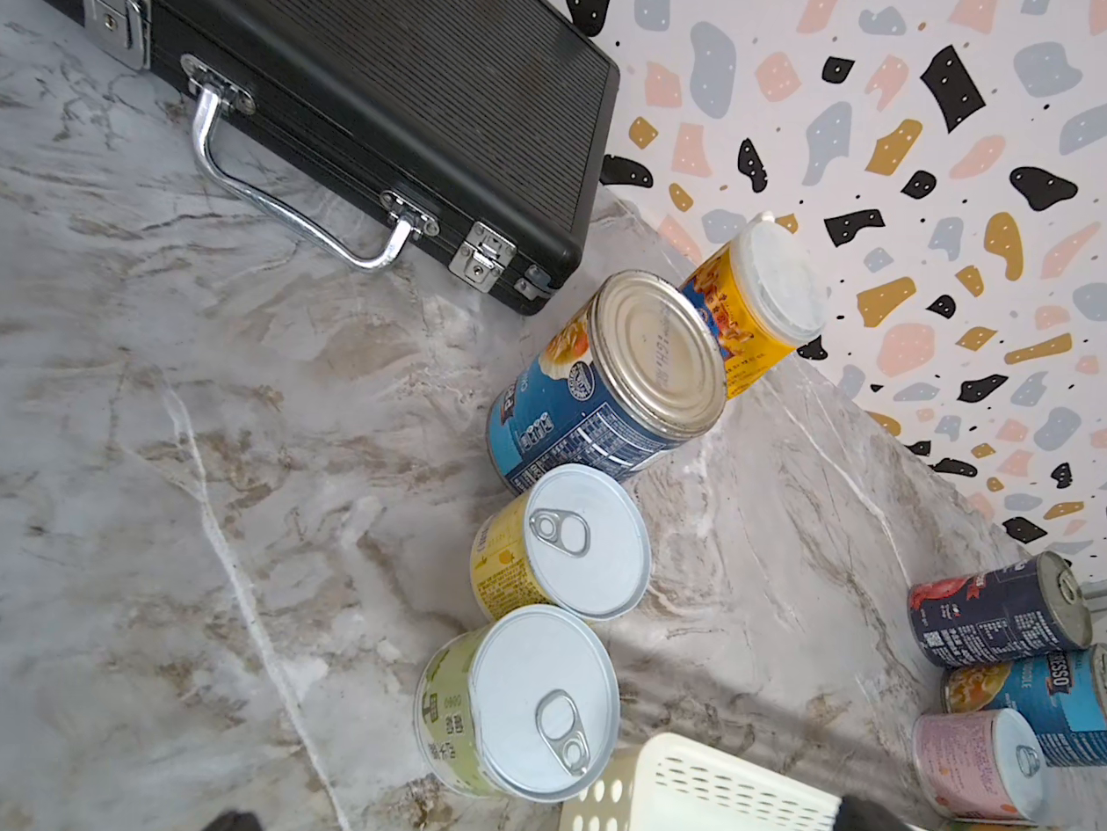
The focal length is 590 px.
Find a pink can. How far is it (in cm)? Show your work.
Pixel: (979, 756)
Endpoints: (916, 765), (1046, 765)
Span in pixels = 1046 - 916 = 130 px
Actual span ≈ 9.7 cm
Depth = focal length · actual span / span in pixels = 590 · 9.7 / 130 = 44.0 cm
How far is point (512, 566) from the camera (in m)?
0.28
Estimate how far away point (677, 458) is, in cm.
43.6
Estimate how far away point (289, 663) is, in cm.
25.7
